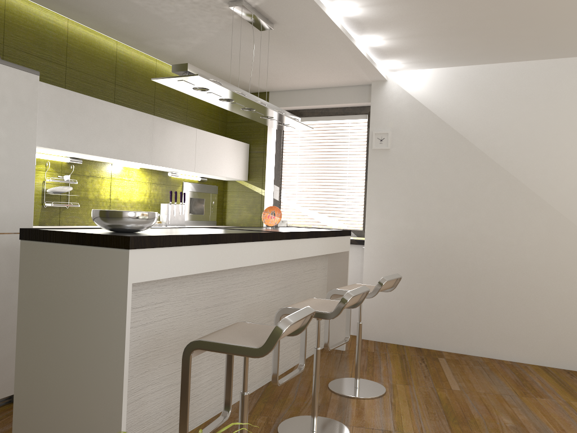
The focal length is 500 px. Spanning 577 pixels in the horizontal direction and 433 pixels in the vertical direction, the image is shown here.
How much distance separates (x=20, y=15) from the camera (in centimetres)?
353

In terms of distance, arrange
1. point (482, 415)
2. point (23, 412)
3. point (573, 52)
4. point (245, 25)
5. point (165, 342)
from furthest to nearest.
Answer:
point (573, 52)
point (245, 25)
point (482, 415)
point (165, 342)
point (23, 412)

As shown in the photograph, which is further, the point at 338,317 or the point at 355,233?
the point at 355,233

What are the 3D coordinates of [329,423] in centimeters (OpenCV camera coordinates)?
(24, 124, 299)

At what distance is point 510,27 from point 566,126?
3.87 feet

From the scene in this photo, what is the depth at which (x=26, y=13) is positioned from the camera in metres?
3.57

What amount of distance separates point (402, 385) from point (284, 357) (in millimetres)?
927

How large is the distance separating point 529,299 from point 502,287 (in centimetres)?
24

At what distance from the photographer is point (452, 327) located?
15.7ft

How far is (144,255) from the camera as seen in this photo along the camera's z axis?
2.12 meters

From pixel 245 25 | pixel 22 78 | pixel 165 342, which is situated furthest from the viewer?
pixel 245 25

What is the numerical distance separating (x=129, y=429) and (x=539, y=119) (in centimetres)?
416

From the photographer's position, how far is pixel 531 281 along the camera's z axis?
14.8 ft

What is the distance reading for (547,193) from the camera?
176 inches

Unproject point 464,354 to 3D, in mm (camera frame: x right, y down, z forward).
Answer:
(1675, 1310, 4753)

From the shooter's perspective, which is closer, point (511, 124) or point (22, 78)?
point (22, 78)

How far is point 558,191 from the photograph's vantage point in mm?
4445

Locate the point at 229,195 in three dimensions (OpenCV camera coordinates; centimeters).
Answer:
(-71, -25, 600)

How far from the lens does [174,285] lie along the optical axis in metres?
2.65

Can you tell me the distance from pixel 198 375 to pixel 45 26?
2788mm

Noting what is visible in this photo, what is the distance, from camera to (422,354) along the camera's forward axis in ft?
15.3

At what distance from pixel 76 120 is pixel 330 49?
2.12 metres

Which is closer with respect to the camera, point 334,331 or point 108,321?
point 108,321
